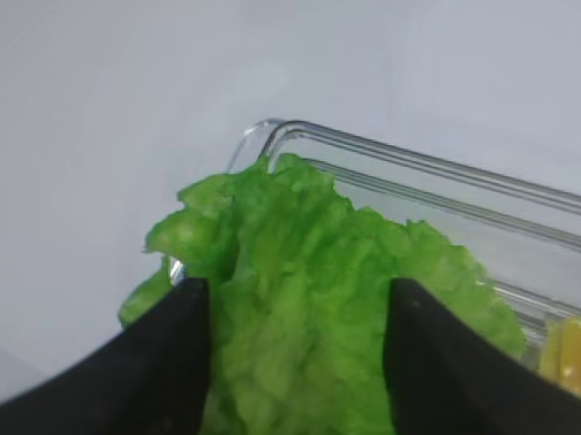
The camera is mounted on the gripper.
Prompt: Which is the closer of the two, the spot at pixel [484, 252] or the spot at pixel [415, 366]?
Response: spot at pixel [415, 366]

Prompt: Point to the lettuce, then give the depth in centimetres.
Response: [308, 406], 16 cm

